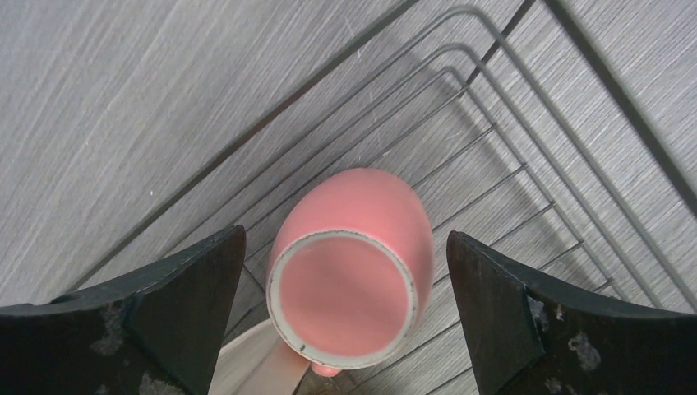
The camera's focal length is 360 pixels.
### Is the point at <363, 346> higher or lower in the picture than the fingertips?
lower

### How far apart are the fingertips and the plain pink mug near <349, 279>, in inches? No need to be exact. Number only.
1

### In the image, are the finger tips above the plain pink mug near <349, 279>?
yes

